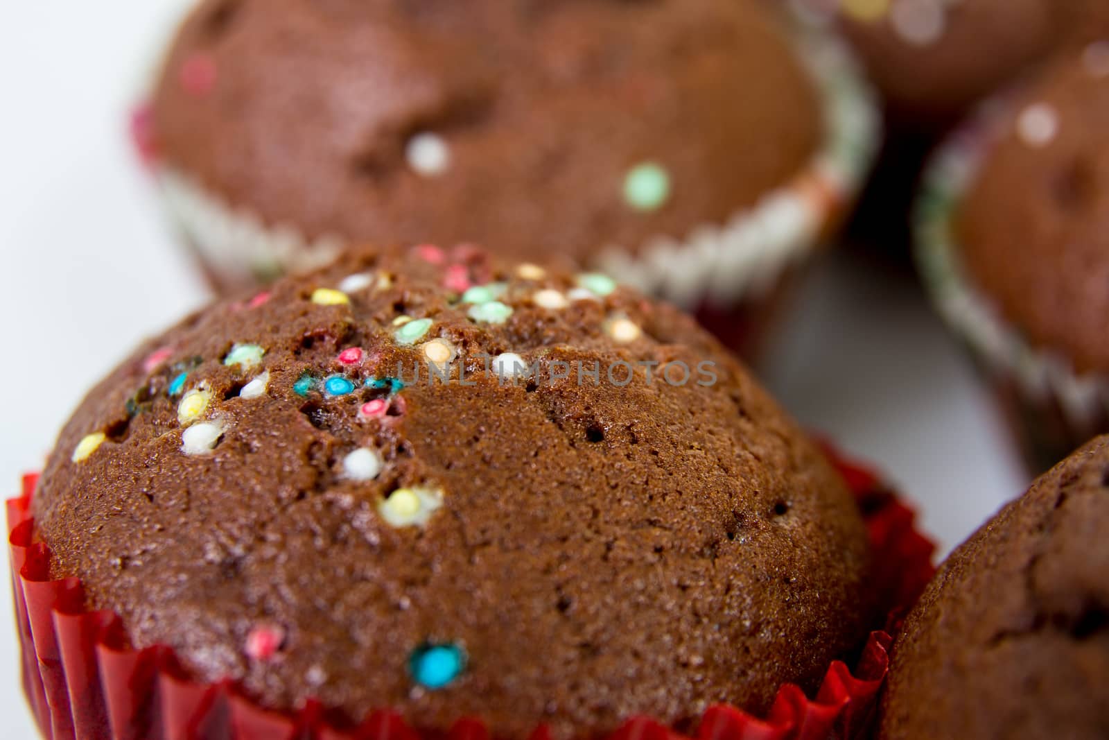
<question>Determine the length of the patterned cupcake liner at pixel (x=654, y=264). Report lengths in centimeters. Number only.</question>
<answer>6.5</answer>
